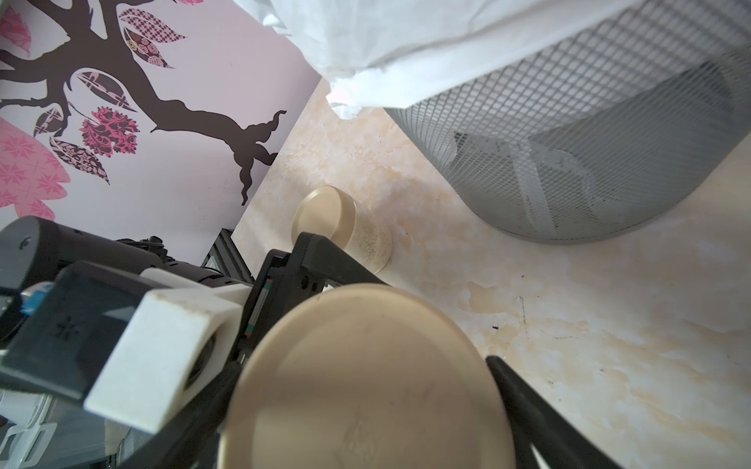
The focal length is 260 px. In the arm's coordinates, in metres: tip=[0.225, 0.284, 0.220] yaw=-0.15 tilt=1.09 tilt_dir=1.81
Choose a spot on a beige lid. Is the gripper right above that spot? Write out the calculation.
Beige lid: at (366, 386)
Where the gripper would land: (367, 375)
Offset right in the picture ≈ 0.008 m
Offset up in the picture ≈ -0.003 m
Picture right, in the arm's axes = (cos(yaw), sin(yaw)) = (cos(-0.15), sin(-0.15)) = (0.989, -0.149)
Picture up, in the arm's axes = (-sin(yaw), cos(yaw)) = (0.149, 0.989)
Move = offset right × picture right + offset up × picture up = 0.008 × (0.989, -0.149) + (-0.003) × (0.149, 0.989) = (0.007, -0.004) m
Goal = tip + move = (0.225, 0.284) + (0.007, -0.004) = (0.232, 0.280) m
Length of the move = √(0.007² + (-0.004)²) = 0.008 m
Lined up (within 0.02 m)? 0.008 < 0.02, so yes
